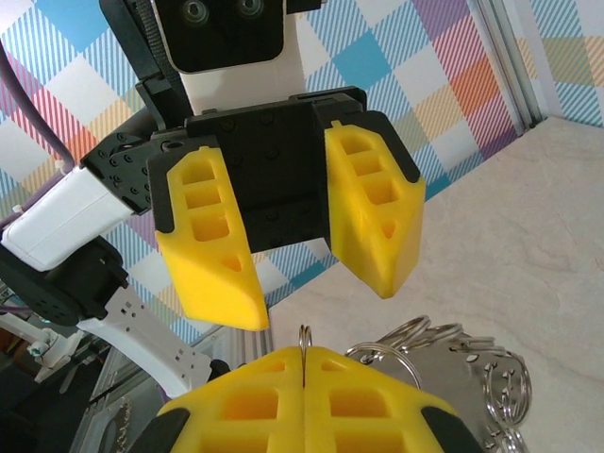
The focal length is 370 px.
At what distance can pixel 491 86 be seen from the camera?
0.755 m

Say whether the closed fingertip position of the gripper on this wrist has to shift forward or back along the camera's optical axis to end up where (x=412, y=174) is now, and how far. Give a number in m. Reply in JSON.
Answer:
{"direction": "forward", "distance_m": 0.033}

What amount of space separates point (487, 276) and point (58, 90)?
0.775 metres

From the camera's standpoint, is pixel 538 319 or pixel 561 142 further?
pixel 561 142

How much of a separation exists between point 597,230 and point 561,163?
172 millimetres

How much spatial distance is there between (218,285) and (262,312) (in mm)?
14

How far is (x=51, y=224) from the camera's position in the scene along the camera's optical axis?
1.074ft

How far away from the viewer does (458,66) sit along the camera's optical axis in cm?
72.6

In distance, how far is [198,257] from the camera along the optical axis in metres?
0.104

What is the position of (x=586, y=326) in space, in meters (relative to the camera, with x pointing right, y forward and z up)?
(0.335, 0.426, -0.114)

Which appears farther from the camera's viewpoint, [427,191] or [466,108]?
[427,191]

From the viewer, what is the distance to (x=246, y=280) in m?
0.101

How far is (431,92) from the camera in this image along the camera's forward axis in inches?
29.20

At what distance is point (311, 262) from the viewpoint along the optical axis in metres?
0.874

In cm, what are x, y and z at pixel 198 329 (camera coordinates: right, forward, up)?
(-24.1, 90.2, -24.9)

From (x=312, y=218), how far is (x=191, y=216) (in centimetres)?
7.6

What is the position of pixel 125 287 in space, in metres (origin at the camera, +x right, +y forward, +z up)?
(-0.214, 0.461, -0.074)

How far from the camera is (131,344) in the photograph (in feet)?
1.527

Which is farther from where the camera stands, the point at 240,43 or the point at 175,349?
the point at 175,349

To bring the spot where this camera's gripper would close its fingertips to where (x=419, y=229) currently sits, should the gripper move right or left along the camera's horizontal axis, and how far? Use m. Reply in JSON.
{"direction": "right", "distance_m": 0.038}

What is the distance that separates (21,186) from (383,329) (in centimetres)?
71.7

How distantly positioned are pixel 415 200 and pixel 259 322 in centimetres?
6.2

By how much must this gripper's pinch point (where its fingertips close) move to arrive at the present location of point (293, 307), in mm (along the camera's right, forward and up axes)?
(-11, 695, -134)

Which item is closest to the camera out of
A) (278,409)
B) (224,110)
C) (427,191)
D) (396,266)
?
(278,409)

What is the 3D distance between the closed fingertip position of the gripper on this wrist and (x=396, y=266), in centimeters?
3.9

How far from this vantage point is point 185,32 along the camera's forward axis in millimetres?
136

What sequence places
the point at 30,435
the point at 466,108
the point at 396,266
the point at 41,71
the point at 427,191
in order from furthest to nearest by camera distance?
the point at 30,435 → the point at 427,191 → the point at 466,108 → the point at 41,71 → the point at 396,266
